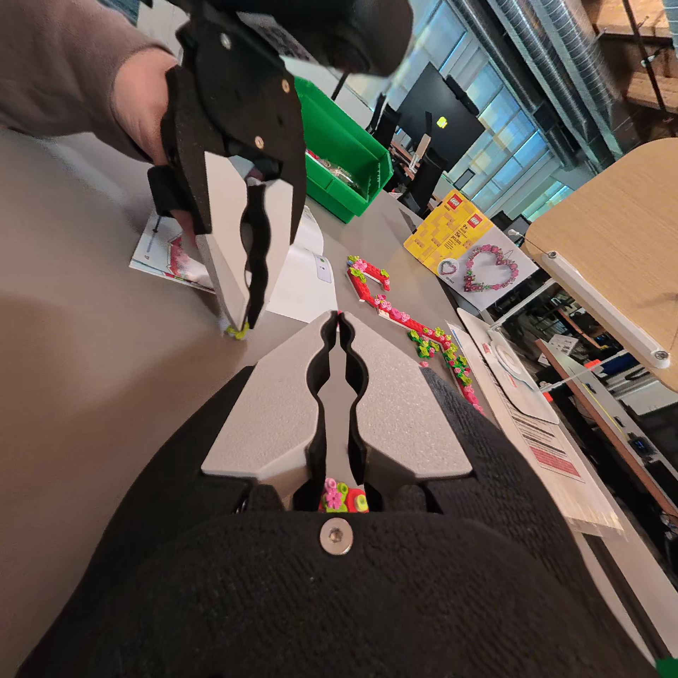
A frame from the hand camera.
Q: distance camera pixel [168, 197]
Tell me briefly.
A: About 6.2 inches from the camera.
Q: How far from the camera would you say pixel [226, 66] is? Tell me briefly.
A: Depth: 5.6 inches.
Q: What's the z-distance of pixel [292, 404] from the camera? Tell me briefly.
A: It's 3.2 inches away.
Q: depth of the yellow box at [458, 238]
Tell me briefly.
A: 22.4 inches from the camera.
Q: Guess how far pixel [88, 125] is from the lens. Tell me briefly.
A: The depth is 7.5 inches.
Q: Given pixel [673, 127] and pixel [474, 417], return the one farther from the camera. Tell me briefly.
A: I think pixel [673, 127].
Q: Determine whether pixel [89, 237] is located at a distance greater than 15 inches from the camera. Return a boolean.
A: False
